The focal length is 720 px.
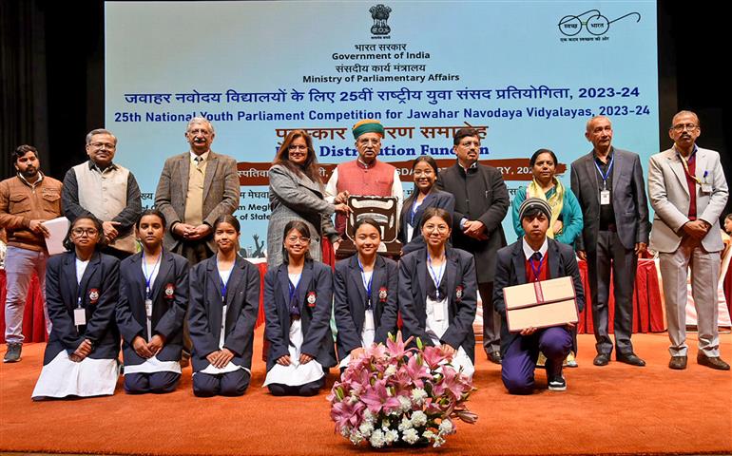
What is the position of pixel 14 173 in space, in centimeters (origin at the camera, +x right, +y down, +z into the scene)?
(-370, -58, 760)

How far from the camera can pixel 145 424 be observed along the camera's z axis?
3.01m

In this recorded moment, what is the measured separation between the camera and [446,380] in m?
2.56

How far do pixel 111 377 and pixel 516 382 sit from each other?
81.4 inches

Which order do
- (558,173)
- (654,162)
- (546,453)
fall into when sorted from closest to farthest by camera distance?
(546,453), (654,162), (558,173)

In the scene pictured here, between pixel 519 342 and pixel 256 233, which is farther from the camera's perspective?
pixel 256 233

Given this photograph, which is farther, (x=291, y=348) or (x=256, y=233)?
(x=256, y=233)

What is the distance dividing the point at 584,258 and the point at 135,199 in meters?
2.77

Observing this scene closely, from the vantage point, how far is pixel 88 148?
427 cm

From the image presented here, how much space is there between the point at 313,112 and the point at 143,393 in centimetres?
428

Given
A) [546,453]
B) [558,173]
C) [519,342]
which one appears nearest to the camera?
[546,453]

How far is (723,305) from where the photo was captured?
6.27 metres

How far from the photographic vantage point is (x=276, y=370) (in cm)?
367

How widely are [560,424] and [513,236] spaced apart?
4.53 m

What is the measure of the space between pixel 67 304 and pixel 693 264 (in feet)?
11.7

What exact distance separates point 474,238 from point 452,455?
2.09 meters

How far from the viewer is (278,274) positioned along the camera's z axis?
391 cm

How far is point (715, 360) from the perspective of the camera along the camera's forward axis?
4191 mm

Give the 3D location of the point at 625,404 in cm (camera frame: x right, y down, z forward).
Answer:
(117, 80, 326)

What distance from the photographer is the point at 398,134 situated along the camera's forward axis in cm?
736

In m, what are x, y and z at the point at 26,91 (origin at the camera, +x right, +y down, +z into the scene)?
(-3.65, -1.47, 7.75)

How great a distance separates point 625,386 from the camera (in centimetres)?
368

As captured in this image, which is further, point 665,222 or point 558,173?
point 558,173
